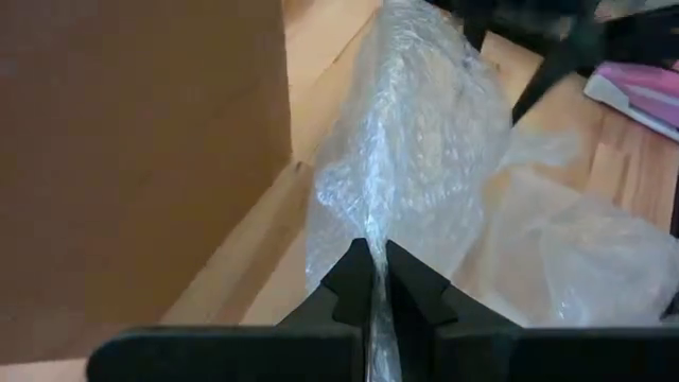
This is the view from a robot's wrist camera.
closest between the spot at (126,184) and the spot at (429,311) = The spot at (429,311).
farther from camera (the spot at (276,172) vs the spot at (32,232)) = The spot at (276,172).
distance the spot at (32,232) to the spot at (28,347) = 9 centimeters.
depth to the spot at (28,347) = 20 centimeters.
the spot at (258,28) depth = 22 centimeters.
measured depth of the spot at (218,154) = 26 centimeters.
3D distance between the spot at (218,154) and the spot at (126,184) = 8 centimeters.
